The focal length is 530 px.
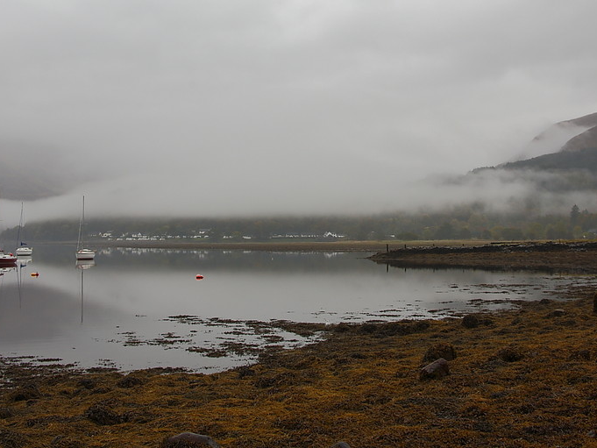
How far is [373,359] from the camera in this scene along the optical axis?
15.7 metres

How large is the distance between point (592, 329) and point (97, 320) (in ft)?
76.7

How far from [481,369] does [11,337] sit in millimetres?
20361

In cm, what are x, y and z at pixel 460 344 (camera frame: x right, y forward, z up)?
(534, 1724, -395)

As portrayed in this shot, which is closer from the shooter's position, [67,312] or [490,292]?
[67,312]

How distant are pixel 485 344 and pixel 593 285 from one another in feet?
92.1

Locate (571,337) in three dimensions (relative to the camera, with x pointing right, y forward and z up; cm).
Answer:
(843, 1617, -350)

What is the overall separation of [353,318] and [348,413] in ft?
60.3

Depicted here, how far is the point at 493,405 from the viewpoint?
31.4 ft

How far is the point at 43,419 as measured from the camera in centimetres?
1074

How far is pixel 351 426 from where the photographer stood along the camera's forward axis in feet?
29.7

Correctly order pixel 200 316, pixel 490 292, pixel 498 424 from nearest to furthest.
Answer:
pixel 498 424, pixel 200 316, pixel 490 292

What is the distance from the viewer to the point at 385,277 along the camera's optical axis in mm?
57238

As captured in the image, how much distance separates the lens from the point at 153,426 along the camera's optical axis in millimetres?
9897

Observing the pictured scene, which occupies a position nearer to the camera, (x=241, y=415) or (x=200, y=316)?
(x=241, y=415)

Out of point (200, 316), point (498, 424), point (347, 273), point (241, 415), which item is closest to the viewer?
point (498, 424)

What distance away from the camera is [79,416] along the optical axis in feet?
35.6

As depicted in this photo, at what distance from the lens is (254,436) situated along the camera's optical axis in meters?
8.89

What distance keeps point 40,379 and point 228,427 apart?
346 inches

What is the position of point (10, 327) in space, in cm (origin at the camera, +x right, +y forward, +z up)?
(-1434, 2643, -517)

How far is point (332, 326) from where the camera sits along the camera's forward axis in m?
24.6

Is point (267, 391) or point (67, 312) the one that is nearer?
point (267, 391)

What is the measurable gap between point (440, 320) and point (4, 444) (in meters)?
19.1
